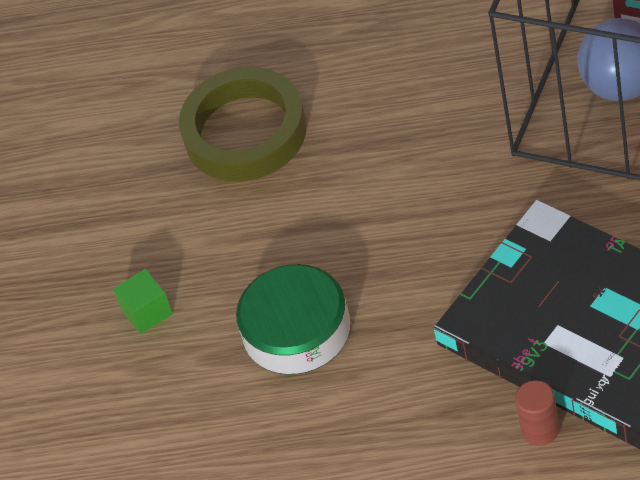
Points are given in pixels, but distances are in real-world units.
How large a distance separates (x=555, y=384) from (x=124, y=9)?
571mm

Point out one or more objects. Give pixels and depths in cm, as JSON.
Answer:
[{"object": "cylinder", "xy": [537, 413], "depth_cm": 179.0}, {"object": "can", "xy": [293, 319], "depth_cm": 188.8}]

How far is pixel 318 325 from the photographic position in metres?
1.88

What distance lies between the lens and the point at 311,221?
1987mm

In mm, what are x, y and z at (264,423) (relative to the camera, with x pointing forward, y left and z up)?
(1877, 42, -139)

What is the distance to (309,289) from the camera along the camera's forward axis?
1902mm

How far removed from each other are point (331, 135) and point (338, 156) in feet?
0.08

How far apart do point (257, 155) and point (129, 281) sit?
15.5cm

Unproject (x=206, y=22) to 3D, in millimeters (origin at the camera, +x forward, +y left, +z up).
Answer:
(2136, 98, 188)

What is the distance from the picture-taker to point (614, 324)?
1851 mm

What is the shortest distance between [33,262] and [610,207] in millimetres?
467

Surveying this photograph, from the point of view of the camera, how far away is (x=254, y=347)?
188.4 centimetres

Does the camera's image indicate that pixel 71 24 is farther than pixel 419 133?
Yes

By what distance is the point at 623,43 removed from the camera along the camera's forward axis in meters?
1.96

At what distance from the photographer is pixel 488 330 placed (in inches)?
73.47

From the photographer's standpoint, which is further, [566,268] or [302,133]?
[302,133]

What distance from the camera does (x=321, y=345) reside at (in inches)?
73.88
